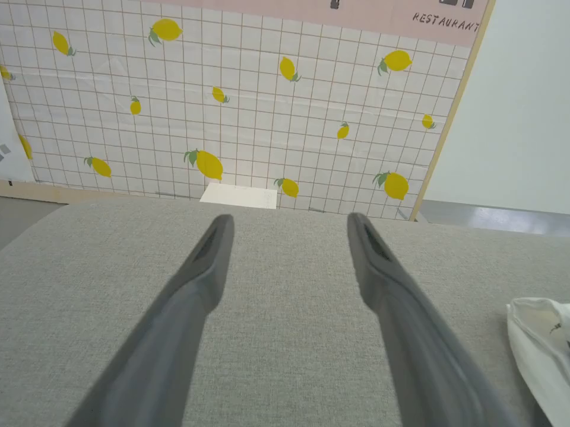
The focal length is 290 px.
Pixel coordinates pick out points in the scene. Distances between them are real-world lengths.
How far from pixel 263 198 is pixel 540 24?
1002mm

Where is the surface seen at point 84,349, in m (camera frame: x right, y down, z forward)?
(-0.151, 0.102, 0.214)

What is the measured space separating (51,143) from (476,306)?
1125 mm

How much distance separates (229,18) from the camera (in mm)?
702

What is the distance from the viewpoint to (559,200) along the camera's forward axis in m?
1.173

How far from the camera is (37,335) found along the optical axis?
0.717ft

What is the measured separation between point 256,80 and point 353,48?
0.870 ft

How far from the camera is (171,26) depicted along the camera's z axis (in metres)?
0.708

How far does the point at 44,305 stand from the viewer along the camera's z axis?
244 millimetres

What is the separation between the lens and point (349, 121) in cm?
84.0

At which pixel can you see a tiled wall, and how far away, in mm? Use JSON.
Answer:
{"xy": [232, 88], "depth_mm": 791}

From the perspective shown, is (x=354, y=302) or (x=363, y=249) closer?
(x=363, y=249)

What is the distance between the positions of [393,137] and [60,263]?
843 millimetres

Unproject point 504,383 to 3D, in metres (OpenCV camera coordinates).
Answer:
(0.166, 0.129, 0.221)

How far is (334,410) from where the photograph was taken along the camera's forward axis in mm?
197

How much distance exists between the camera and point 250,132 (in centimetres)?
85.5

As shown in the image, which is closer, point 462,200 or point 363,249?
point 363,249

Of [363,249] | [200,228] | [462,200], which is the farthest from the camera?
[462,200]
